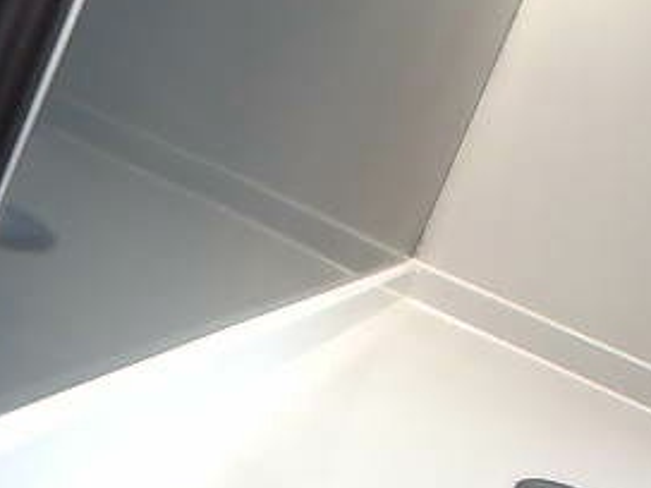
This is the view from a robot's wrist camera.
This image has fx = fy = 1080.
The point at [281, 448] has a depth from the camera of 74.8 centimetres.
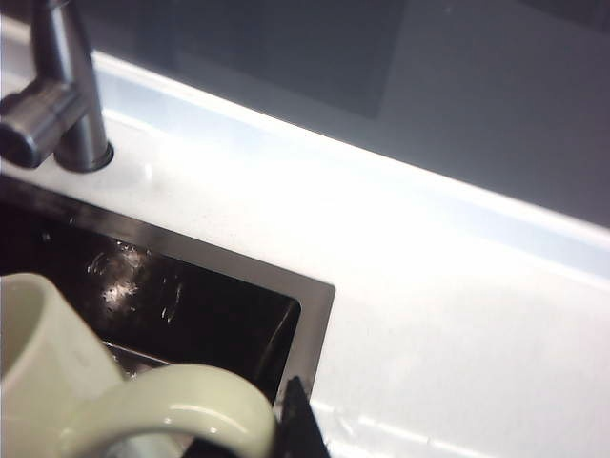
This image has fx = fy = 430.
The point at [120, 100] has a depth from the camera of 41.4 centimetres.
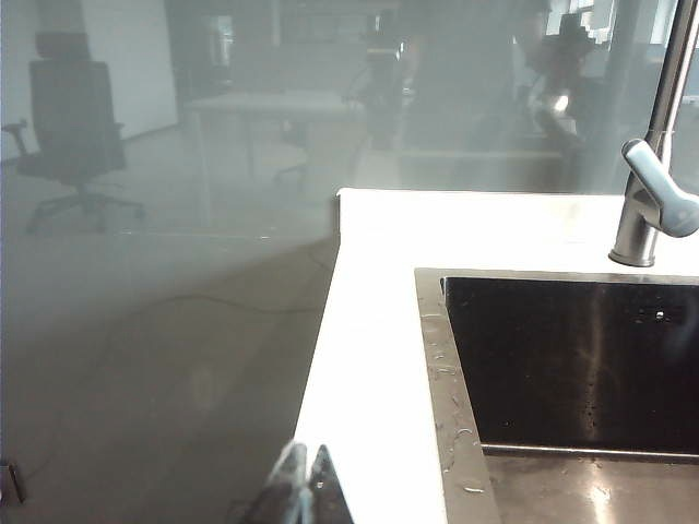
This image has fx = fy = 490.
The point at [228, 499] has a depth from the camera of 82.3 centimetres.
